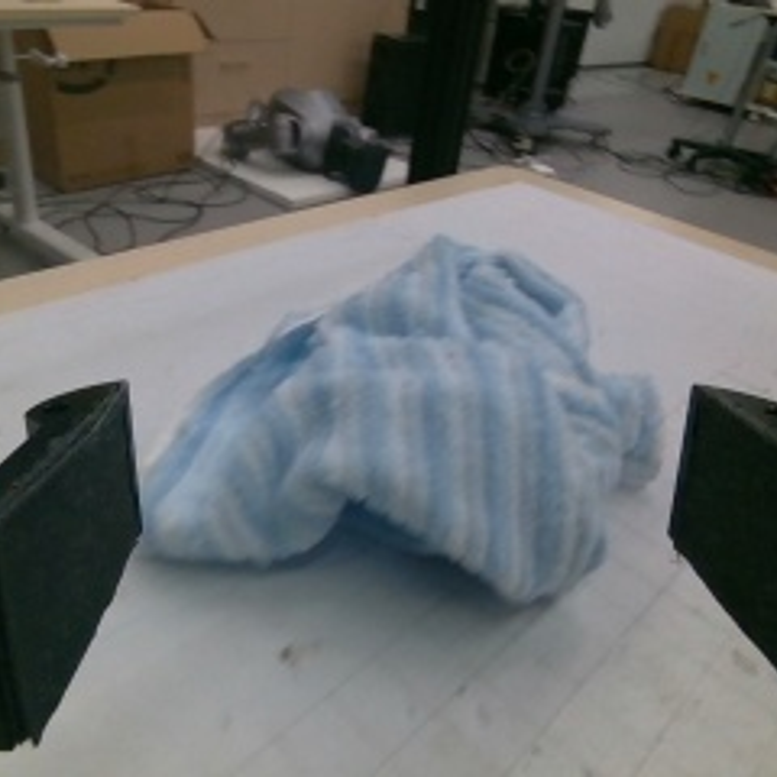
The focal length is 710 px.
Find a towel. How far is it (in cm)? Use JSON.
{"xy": [425, 422], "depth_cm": 21.5}
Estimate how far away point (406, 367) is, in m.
0.229
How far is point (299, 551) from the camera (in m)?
0.230
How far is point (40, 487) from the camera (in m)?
0.071
